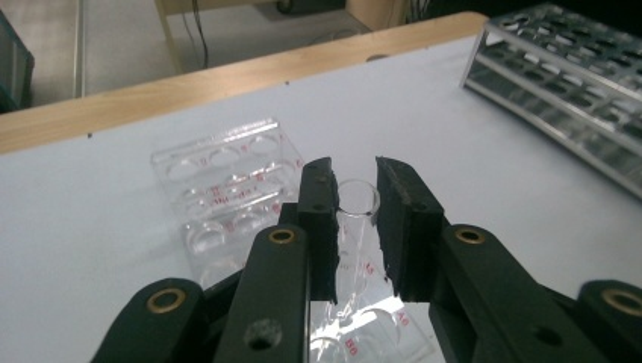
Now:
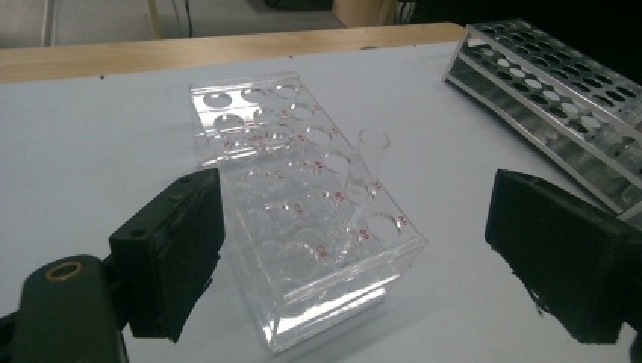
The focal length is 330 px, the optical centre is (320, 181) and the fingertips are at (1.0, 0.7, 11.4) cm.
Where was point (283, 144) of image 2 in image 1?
[260, 208]
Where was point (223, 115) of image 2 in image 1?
[191, 185]
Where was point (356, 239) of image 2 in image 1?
[345, 354]
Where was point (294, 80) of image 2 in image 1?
[273, 131]
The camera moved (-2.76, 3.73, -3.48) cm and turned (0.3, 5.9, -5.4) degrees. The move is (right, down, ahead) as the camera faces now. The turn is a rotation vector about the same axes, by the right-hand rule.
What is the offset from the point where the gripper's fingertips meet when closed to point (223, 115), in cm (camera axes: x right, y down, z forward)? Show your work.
Same point in image 1: (191, 185)
Lens distortion: small
Without the rotation = (191, 185) rotated by (-0.3, -5.9, 5.4) degrees = (150, 173)
Shift in x = 150 - 223 = -73 px
Pixels from centre = 150 - 320 = -170 px
Depth = (focal length * move right - pixels from centre * move ahead) / shift = (330 * (-2.76) - (-170) * (-3.48)) / (-73) = (-910.8 - 591.6) / (-73) = -1502.4 / (-73) = 20.6 cm
Right of the camera = (x - centre x) * depth / focal length = (223 - 320) * 20.6 / 330 = -6.1 cm
Down from the camera = (y - centre y) * depth / focal length = (115 - 181) * 20.6 / 330 = -4.1 cm
Offset = (right, down, depth) - fingertips = (-6.1, -4.1, 20.6) - (1.0, 0.7, 11.4) = (-7.1, -4.8, 9.2) cm
Between the fingers? no
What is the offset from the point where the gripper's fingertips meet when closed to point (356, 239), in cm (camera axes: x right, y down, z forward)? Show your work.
Same point in image 1: (345, 354)
Lens distortion: small
Without the rotation = (345, 354) rotated by (-0.3, -5.9, 5.4) degrees = (295, 356)
Shift in y = 356 - 239 = 117 px
Pixels from centre = 356 - 181 = 175 px
Depth = (focal length * move down - pixels from centre * move ahead) / shift = (330 * 3.73 - 175 * (-3.48)) / 117 = (1230.9 - (-609)) / 117 = 1839.9 / 117 = 15.7 cm
Right of the camera = (x - centre x) * depth / focal length = (356 - 320) * 15.7 / 330 = 1.7 cm
Down from the camera = (y - centre y) * depth / focal length = (239 - 181) * 15.7 / 330 = 2.8 cm
Offset = (right, down, depth) - fingertips = (1.7, 2.8, 15.7) - (1.0, 0.7, 11.4) = (0.7, 2.1, 4.3) cm
Between the fingers? no
